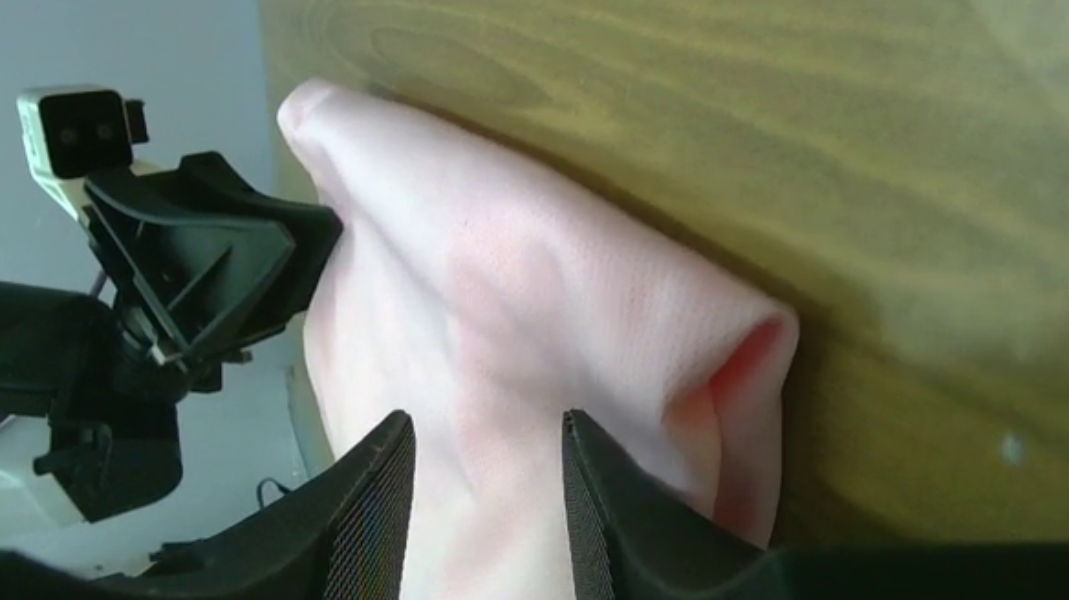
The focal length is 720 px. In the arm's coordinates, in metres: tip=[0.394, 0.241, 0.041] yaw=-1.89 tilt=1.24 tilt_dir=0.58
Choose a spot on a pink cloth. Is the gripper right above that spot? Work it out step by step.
Pink cloth: pixel (509, 291)
Where the gripper would land: (556, 412)
Offset right in the image ≈ -0.010 m
Offset up in the image ≈ 0.025 m
Image right, in the arm's axes = (cos(yaw), sin(yaw)) = (cos(-1.89), sin(-1.89)) = (-0.314, -0.949)
Image up, in the arm's axes = (-sin(yaw), cos(yaw)) = (0.949, -0.314)
Move = offset right × image right + offset up × image up = -0.010 × (-0.314, -0.949) + 0.025 × (0.949, -0.314) = (0.027, 0.002) m
Goal = tip + move = (0.394, 0.241) + (0.027, 0.002) = (0.421, 0.243) m
Distance to move = √(0.027² + 0.002²) = 0.027 m
Lined up (within 0.02 m)? 0.027 ≥ 0.02, so no
